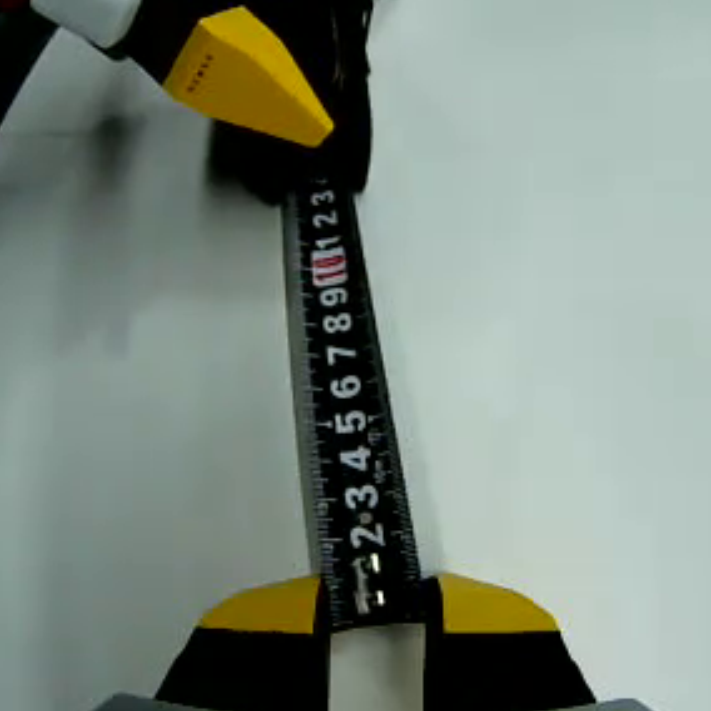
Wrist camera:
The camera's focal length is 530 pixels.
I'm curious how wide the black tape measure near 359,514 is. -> 2.2 cm
